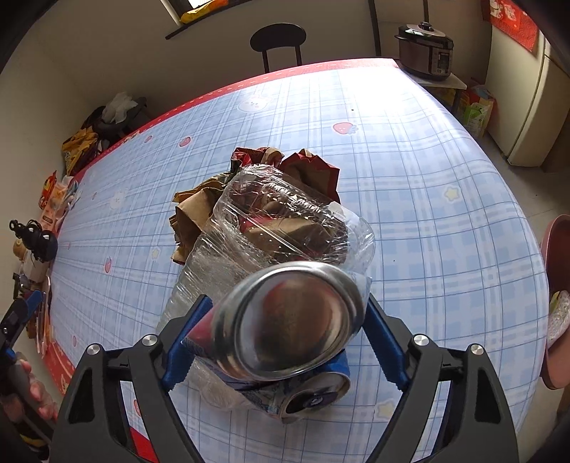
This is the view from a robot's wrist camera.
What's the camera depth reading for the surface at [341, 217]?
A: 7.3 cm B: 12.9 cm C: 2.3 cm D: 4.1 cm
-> B
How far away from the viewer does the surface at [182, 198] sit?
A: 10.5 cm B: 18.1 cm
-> B
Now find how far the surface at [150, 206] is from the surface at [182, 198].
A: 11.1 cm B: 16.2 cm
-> B
